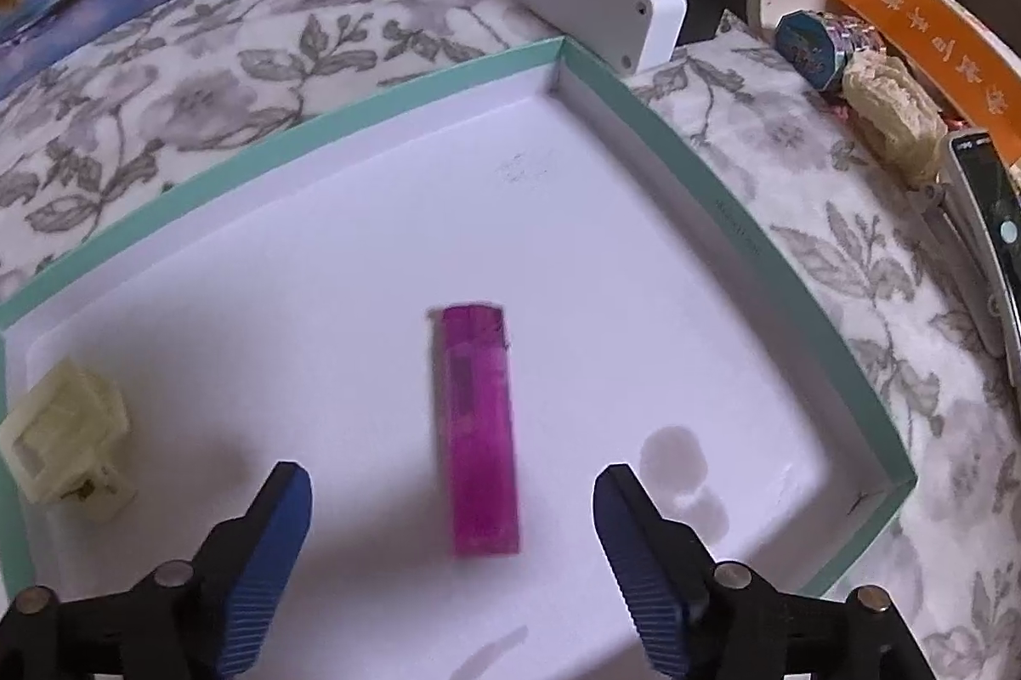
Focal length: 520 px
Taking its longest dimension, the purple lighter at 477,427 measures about 0.079 metres.
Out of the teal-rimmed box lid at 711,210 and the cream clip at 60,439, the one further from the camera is the teal-rimmed box lid.
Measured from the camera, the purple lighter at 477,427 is 0.155 metres away.
